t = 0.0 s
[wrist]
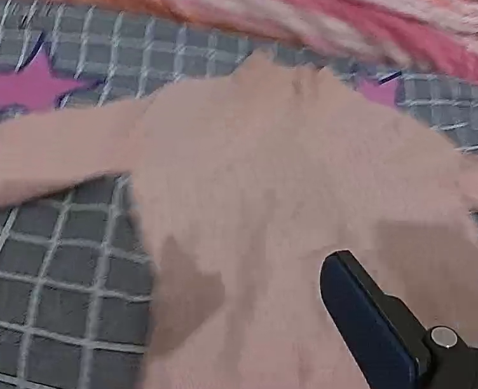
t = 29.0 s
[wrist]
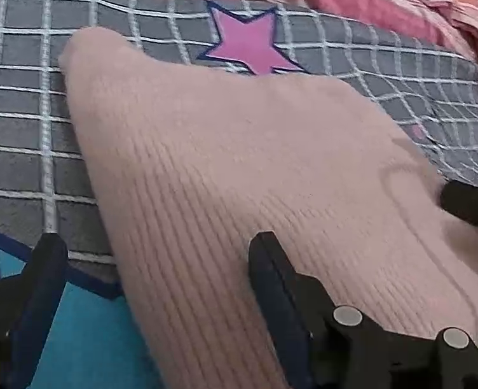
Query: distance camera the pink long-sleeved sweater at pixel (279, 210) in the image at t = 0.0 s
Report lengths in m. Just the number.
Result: 0.349
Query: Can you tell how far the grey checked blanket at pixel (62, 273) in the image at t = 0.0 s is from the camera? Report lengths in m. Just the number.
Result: 0.259
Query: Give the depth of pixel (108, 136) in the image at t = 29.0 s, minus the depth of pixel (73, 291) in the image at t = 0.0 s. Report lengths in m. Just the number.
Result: -0.070
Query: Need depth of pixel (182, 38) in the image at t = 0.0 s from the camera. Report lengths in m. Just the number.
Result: 0.475
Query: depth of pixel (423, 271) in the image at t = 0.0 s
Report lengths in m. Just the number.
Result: 0.328
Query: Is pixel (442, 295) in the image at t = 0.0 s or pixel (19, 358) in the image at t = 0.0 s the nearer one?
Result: pixel (19, 358) in the image at t = 0.0 s
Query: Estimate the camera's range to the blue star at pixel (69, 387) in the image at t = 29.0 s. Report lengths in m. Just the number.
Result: 0.113
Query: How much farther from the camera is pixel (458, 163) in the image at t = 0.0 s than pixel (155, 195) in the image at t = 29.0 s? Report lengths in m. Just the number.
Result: 0.309
